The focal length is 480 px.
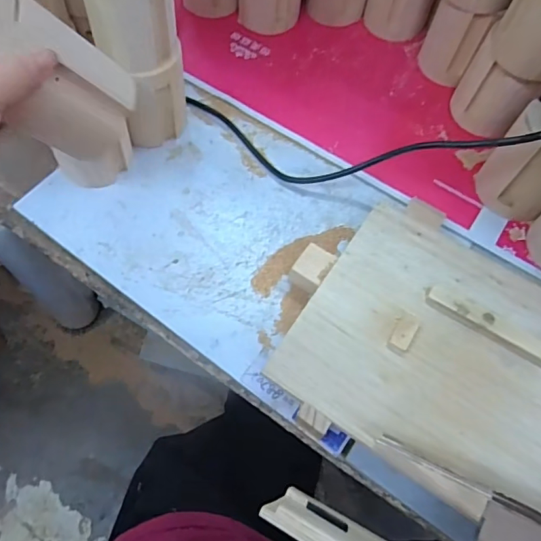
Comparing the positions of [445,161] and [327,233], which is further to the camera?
[445,161]

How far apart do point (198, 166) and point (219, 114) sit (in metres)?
0.08

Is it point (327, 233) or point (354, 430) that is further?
point (327, 233)

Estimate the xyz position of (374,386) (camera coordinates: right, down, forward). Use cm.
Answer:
(8.3, 9.5, 40.4)

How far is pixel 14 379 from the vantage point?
1.08 m

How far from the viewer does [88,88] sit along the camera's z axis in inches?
12.84

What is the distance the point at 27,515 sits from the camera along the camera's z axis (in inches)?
37.61

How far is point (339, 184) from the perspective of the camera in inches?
20.80

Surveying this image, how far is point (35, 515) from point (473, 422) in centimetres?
93.5

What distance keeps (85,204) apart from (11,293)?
0.83 metres

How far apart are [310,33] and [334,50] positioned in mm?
40

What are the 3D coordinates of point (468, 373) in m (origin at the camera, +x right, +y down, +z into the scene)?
(0.163, 0.085, 0.416)

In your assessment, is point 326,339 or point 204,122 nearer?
point 326,339

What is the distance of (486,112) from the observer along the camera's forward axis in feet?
1.79

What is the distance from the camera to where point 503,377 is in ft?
1.36

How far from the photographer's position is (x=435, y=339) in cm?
42.4

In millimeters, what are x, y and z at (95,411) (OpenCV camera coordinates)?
(-399, 320, 1071)

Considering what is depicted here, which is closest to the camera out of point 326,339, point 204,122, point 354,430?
point 354,430

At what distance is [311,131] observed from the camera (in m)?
0.56

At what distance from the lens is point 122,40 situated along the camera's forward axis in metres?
0.41

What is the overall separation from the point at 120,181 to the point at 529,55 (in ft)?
1.36

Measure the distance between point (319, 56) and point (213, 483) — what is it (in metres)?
0.53

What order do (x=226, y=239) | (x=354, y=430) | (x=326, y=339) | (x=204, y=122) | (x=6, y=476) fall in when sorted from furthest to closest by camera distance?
(x=6, y=476) → (x=204, y=122) → (x=226, y=239) → (x=326, y=339) → (x=354, y=430)
